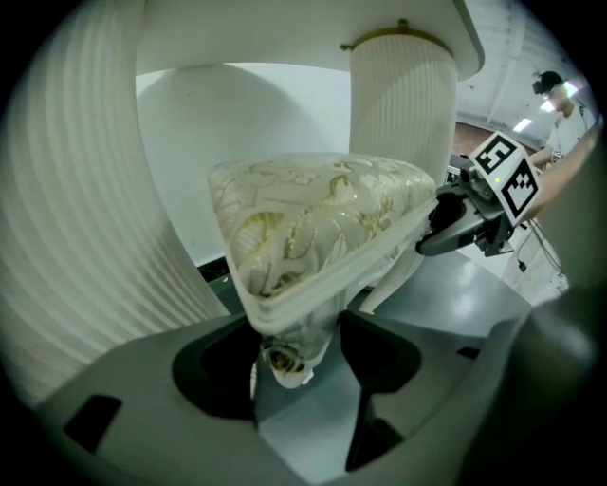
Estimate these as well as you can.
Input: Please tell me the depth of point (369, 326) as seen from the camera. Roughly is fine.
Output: 0.06 m
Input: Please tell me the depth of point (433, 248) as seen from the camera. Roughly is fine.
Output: 0.15 m
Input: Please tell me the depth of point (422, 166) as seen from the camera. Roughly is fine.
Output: 0.24 m
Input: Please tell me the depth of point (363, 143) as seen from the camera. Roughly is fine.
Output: 0.29 m
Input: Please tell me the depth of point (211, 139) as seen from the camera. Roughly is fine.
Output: 0.33 m
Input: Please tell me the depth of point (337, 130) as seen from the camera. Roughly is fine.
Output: 0.54 m
